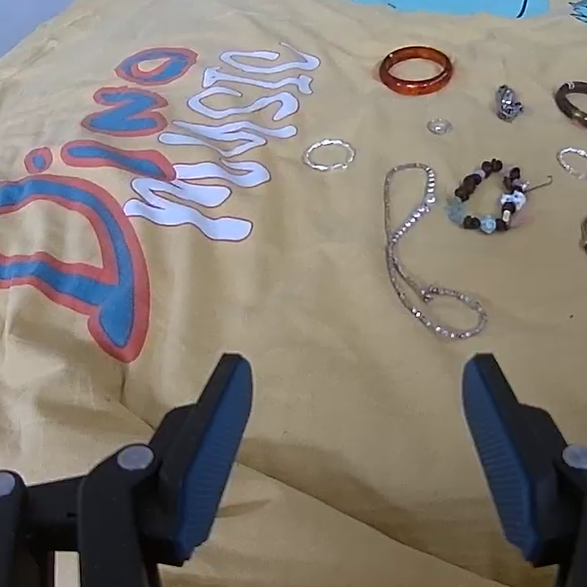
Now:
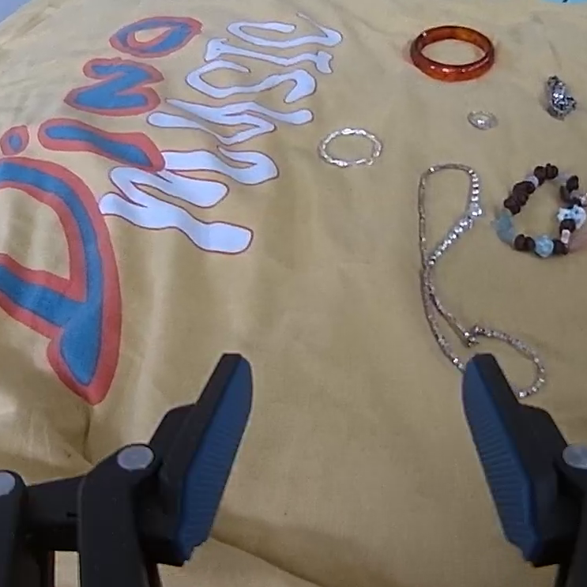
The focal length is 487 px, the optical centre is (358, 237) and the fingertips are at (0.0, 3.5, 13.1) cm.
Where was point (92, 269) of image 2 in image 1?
[121, 259]
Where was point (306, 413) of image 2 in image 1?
[298, 356]
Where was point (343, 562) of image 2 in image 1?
[330, 472]
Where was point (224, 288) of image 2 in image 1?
[231, 267]
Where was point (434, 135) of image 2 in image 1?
[397, 141]
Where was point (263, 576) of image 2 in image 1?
[262, 485]
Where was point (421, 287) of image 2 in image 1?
[386, 259]
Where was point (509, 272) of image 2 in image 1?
[459, 245]
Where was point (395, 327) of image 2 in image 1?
[365, 290]
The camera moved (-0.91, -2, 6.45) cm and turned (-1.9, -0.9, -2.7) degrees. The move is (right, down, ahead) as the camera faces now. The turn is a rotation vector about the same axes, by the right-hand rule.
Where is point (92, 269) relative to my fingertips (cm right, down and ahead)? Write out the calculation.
In image 1: (121, 259)
Lens distortion: too large to triangulate
Depth ≈ 24.0 cm
Right of the camera ≈ -14.7 cm
Down from the camera ≈ 1.8 cm
From the fingertips = (right, down, depth) - fingertips = (-14.7, 1.8, 24.0) - (0.0, 3.5, 13.1) = (-14.7, -1.7, 10.9) cm
Between the fingers? no
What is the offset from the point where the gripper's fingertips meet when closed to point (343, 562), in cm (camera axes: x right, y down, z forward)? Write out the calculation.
In image 1: (330, 472)
Lens distortion: too large to triangulate
Depth ≈ 15.7 cm
Right of the camera ≈ -0.6 cm
Down from the camera ≈ 12.5 cm
From the fingertips = (right, down, depth) - fingertips = (-0.6, 12.5, 15.7) - (0.0, 3.5, 13.1) = (-0.6, 9.0, 2.6) cm
Between the fingers? no
